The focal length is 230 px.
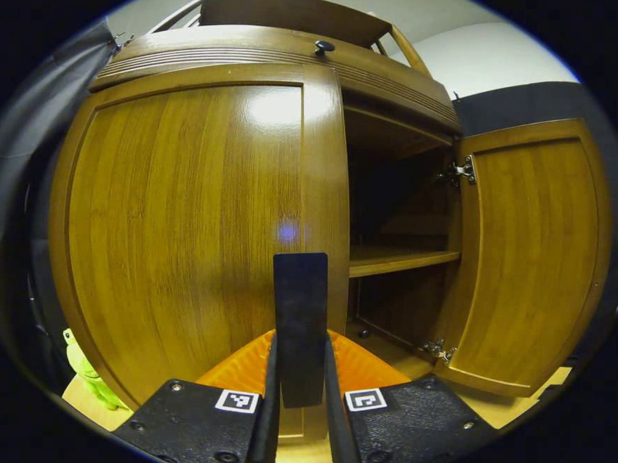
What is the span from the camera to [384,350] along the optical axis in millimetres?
468

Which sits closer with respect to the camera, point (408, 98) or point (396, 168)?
point (408, 98)

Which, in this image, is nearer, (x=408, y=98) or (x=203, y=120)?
(x=203, y=120)

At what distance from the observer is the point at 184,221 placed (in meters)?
0.137

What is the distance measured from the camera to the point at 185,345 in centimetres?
12.9

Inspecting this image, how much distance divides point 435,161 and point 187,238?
42.3 centimetres

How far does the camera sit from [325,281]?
12.1 cm

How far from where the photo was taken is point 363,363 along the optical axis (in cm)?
9.2

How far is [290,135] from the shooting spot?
0.158 m

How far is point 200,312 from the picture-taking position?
0.136m

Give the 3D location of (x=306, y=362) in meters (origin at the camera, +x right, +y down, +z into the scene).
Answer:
(0.000, 0.090, 0.115)

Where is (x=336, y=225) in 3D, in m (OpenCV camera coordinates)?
(0.020, -0.005, 0.163)

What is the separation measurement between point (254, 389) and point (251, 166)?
15.3cm

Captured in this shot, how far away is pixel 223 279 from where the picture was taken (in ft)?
0.469

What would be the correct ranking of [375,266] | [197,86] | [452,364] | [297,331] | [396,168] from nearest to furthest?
[297,331] → [197,86] → [375,266] → [452,364] → [396,168]

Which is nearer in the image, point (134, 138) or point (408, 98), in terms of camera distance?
point (134, 138)

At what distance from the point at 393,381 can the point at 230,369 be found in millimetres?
77

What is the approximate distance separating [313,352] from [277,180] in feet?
0.431

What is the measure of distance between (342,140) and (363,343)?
56.8 centimetres

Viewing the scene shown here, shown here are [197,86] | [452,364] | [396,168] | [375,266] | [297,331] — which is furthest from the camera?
[396,168]

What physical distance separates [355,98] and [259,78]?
12.9 cm

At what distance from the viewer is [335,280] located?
0.159 metres

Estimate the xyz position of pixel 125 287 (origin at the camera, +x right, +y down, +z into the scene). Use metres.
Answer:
(-0.132, 0.046, 0.118)
